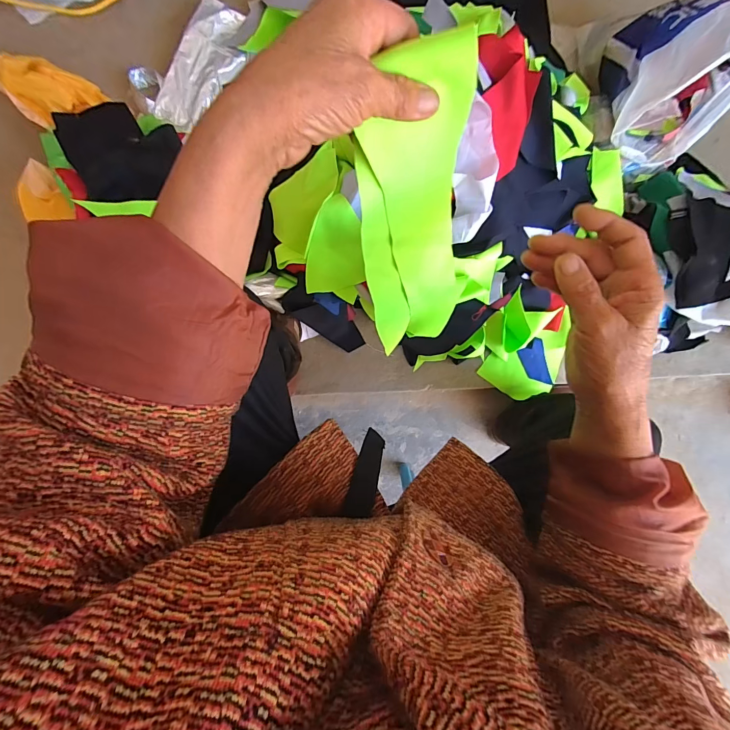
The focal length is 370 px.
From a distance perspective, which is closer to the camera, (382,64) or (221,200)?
(221,200)

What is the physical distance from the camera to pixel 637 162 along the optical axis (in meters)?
0.648

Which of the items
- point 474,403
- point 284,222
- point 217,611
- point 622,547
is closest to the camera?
point 217,611

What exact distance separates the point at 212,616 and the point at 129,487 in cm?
7.3

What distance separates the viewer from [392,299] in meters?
0.461

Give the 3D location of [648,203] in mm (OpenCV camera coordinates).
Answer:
(505, -287, 661)

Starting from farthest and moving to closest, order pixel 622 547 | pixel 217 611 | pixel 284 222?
pixel 284 222 → pixel 622 547 → pixel 217 611

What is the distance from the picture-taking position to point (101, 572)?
0.540 ft

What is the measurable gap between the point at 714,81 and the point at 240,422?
921mm

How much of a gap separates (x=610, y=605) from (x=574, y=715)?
0.349 ft

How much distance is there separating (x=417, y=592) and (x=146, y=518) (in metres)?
0.148

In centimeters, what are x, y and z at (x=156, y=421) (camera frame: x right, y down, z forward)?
(-11.1, 3.0, 19.8)

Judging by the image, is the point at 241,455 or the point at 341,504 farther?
the point at 341,504

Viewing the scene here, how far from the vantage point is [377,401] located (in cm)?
78.9

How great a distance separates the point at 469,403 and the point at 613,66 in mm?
666

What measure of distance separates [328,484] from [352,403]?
44.7 cm

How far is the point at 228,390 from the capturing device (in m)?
0.228

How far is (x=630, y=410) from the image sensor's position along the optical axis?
0.262 m

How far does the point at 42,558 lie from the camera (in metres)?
0.144

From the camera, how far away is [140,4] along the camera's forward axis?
654mm

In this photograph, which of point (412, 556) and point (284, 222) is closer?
point (412, 556)

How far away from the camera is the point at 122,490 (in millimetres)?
175

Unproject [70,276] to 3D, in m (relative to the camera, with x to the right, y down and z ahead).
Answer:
(-0.141, -0.042, 0.177)
